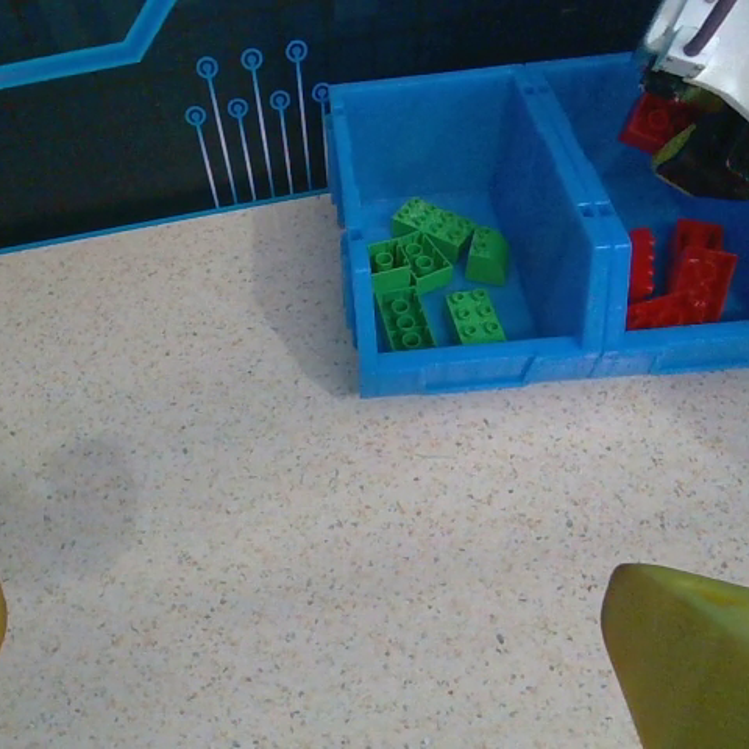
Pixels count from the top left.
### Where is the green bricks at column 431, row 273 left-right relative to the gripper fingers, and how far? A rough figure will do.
Centering the tool tip on the green bricks at column 431, row 273 calls for a sideways translation of 10 centimeters to the right.

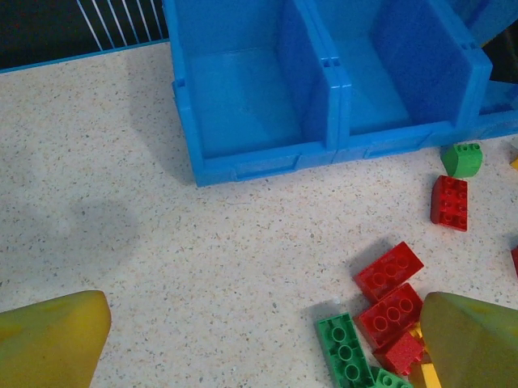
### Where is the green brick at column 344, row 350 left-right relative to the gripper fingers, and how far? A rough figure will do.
Centering the tool tip on the green brick at column 344, row 350 calls for a sideways translation of 8 centimeters to the right.

